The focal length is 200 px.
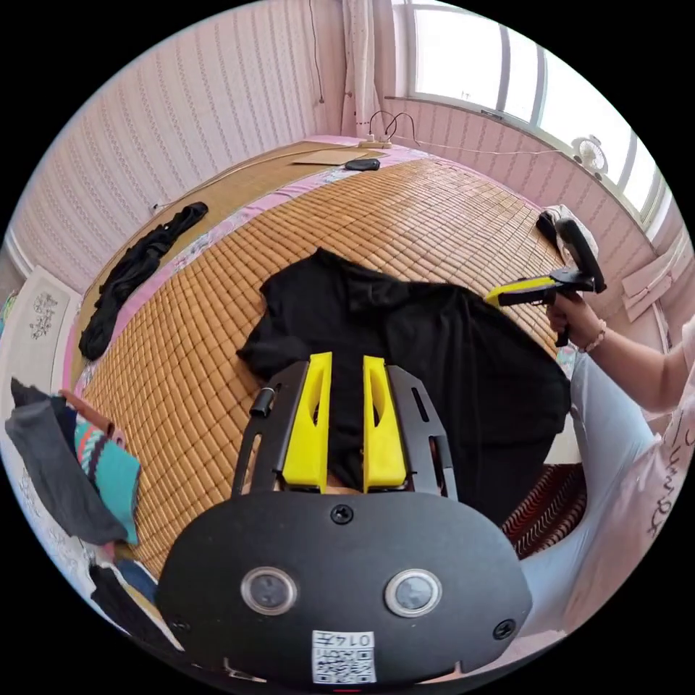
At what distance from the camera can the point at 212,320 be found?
0.351 metres

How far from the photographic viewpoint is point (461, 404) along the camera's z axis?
0.259 meters

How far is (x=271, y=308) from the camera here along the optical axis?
336 millimetres

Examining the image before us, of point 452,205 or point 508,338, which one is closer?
point 508,338

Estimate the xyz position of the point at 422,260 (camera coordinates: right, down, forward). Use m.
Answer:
(0.152, -0.199, 0.389)

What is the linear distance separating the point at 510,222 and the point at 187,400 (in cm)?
98.3

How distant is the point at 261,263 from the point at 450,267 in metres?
0.412

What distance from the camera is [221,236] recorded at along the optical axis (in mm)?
483

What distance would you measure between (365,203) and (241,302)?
441 millimetres

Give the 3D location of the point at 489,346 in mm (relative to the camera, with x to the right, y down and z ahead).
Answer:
(231, -13, 294)

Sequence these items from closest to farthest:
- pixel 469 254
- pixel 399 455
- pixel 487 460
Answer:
pixel 399 455 < pixel 487 460 < pixel 469 254

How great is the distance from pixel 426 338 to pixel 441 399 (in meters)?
0.097

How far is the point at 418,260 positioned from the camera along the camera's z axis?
388 mm

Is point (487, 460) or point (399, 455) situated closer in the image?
point (399, 455)

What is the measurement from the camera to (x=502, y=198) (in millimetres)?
551

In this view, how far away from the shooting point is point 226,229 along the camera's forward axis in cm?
49.7

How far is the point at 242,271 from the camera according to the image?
0.402m

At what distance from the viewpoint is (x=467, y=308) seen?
0.320 metres

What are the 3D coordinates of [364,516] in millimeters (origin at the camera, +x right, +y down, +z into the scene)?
(4, 44, 45)

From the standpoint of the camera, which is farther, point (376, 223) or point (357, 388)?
point (376, 223)

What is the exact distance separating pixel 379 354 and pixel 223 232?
0.607 meters

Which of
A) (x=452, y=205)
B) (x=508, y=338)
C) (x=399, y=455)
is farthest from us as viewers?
(x=452, y=205)

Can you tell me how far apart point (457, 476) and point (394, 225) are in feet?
1.730
